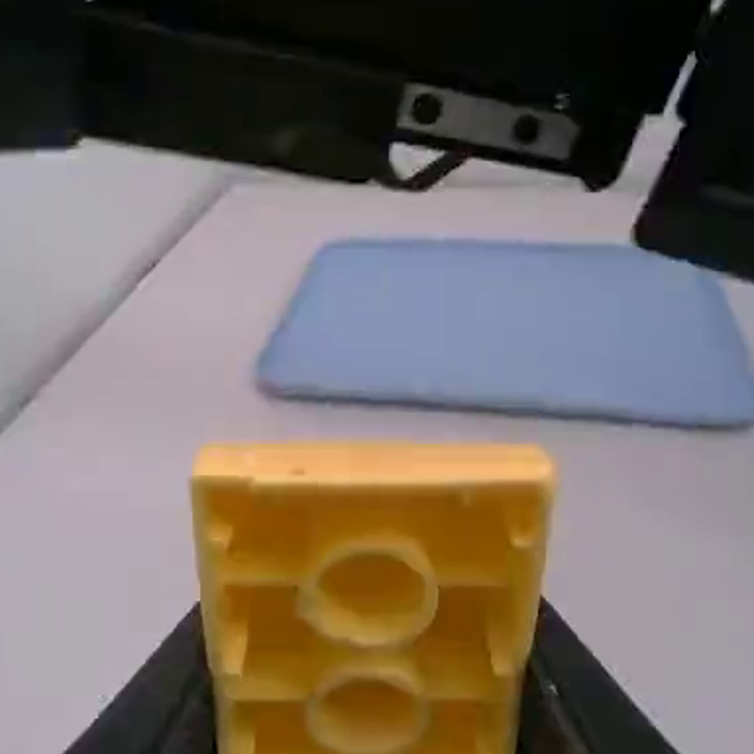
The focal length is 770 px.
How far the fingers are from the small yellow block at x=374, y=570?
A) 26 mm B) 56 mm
A
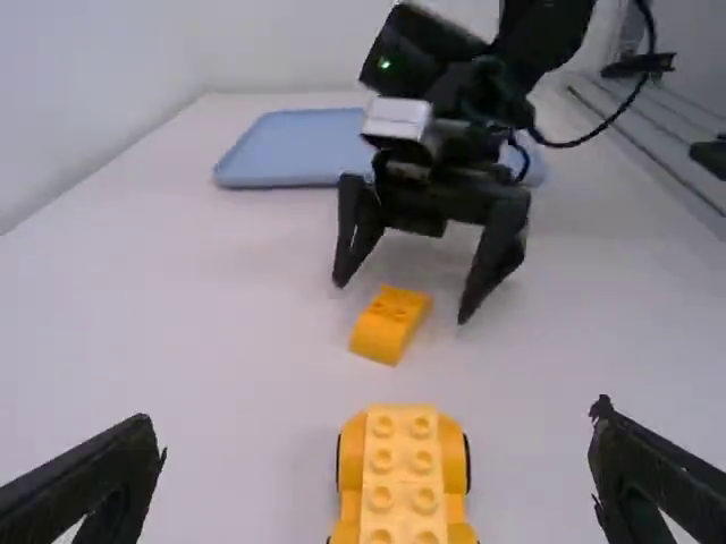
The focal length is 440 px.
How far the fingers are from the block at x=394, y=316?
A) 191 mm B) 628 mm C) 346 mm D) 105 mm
A
